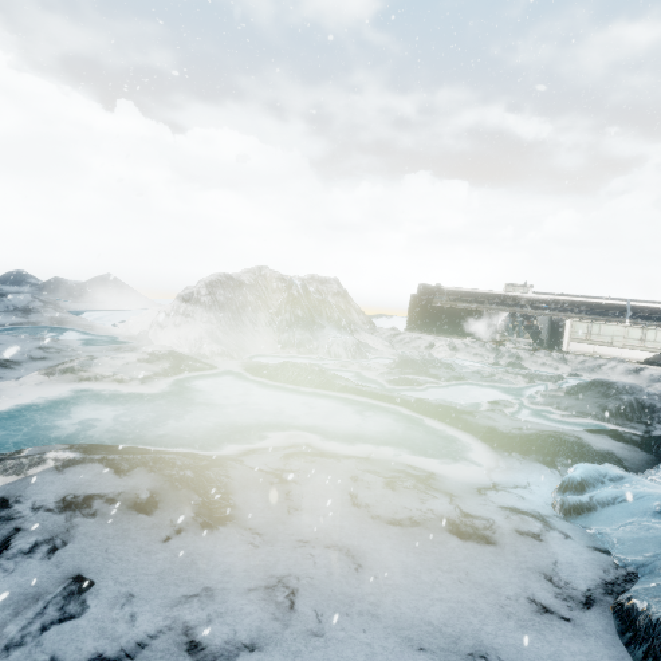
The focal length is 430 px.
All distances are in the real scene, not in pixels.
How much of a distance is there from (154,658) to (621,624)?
686cm

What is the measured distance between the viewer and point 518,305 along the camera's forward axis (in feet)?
144

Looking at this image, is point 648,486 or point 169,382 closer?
point 648,486

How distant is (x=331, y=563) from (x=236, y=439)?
7.17m

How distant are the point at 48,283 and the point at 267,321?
41220 millimetres

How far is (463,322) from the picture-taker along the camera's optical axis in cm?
4011

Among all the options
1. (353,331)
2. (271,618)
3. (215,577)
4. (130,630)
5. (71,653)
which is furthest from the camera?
(353,331)

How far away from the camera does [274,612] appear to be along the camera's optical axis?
20.8ft

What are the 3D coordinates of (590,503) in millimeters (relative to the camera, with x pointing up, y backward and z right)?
(-4111, -10247, 6168)

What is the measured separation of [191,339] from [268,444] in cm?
1505

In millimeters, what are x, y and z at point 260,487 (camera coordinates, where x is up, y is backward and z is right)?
(-3798, -10416, -1688)

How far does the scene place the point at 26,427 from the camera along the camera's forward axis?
45.3 ft

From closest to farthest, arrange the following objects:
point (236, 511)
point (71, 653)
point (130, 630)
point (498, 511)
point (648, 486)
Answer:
point (71, 653)
point (130, 630)
point (236, 511)
point (498, 511)
point (648, 486)

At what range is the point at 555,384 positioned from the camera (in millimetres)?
27106

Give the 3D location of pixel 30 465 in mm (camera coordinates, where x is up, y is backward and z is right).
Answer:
(-2864, -9082, -6341)

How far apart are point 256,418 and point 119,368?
26.8 feet

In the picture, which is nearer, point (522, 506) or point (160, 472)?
point (160, 472)

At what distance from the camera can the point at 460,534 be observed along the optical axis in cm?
882

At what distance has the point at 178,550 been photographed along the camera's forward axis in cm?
752

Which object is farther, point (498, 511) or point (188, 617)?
point (498, 511)

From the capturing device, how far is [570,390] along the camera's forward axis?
22537 millimetres

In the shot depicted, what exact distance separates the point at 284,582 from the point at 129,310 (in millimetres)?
47817

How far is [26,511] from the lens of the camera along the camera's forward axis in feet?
25.4
